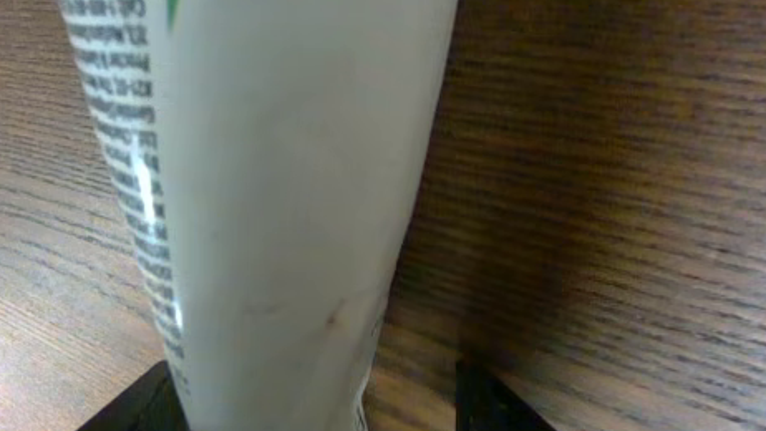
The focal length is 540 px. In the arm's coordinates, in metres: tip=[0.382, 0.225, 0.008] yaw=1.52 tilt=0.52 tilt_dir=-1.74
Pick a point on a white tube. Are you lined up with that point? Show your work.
White tube: pixel (259, 9)
Where the gripper would land: (355, 347)
Error right in the image ≈ 0.005 m, after correcting for the viewing angle (in raw pixels, the point is left of the landing spot)
Error up in the image ≈ 0.064 m
Image right, in the arm's axes = (cos(yaw), sin(yaw)) = (cos(1.52), sin(1.52)) = (0.051, 0.999)
Image up, in the arm's axes = (-sin(yaw), cos(yaw)) = (-0.999, 0.051)
Move = error right * image right + error up * image up = 0.005 * (0.051, 0.999) + 0.064 * (-0.999, 0.051) = (-0.064, 0.008) m
Goal = tip + move = (0.382, 0.225) + (-0.064, 0.008) = (0.318, 0.233) m
Distance to move = sqrt((-0.064)^2 + 0.008^2) = 0.064 m
Lined up (within 0.02 m)? 0.064 >= 0.02, so no
